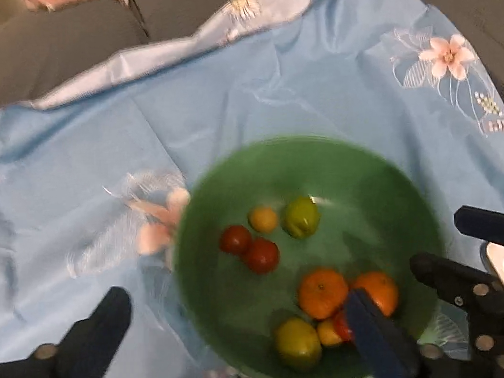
Would the green bowl at x=399, y=196 appear on the left or right if this photo were shown unmirrored?
Answer: right
Treated as a south-up map, would the green fruit at x=302, y=217 lie to the south of the yellow fruit at x=297, y=344?
Answer: yes
Turn this picture through a half turn: is the green bowl at x=399, y=196 then on the right or left of it?
Answer: left
